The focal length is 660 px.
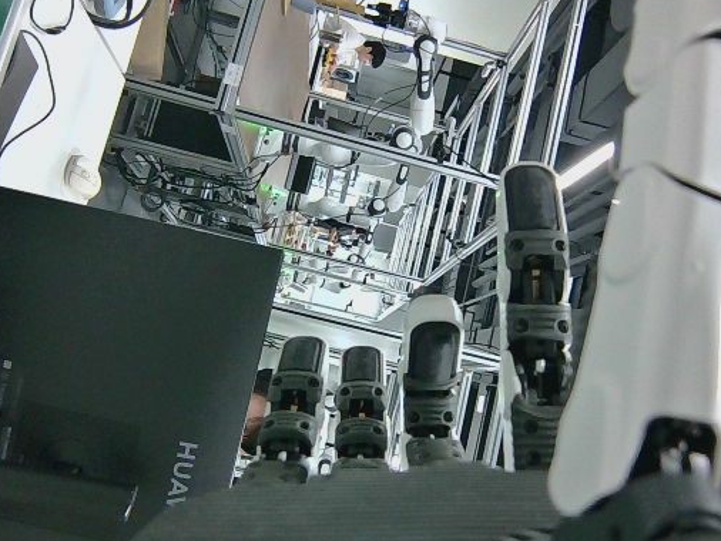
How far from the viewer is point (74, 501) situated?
0.583 meters

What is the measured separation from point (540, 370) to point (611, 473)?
0.090 metres

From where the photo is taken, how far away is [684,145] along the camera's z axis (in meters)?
0.079

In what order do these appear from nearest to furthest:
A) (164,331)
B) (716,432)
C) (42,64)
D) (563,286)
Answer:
(716,432)
(563,286)
(164,331)
(42,64)

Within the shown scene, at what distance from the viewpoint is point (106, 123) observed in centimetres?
121.5

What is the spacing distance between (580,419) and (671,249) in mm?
23

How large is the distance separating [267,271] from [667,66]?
2.033 feet

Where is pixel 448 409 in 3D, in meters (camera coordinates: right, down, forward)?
(0.029, 0.045, 0.214)

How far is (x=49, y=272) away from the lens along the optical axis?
684mm

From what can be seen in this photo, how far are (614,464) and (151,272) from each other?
65.9 cm

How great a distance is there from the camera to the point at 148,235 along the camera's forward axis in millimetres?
691

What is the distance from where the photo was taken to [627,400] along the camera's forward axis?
7.3 centimetres

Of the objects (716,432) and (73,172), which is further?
(73,172)

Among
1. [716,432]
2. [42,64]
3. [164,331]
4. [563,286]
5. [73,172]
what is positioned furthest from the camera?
[73,172]

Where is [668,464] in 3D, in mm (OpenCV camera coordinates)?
(34, 21, 71)

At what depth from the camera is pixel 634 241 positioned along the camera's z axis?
0.260 feet

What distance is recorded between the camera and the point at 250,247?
69.1cm

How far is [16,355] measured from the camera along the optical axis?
67.2 cm

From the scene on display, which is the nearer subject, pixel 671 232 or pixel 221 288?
pixel 671 232

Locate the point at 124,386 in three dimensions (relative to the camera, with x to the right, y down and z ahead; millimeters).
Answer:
(-238, 118, 670)

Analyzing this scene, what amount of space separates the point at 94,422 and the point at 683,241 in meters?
0.682

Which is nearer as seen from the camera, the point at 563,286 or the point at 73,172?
the point at 563,286
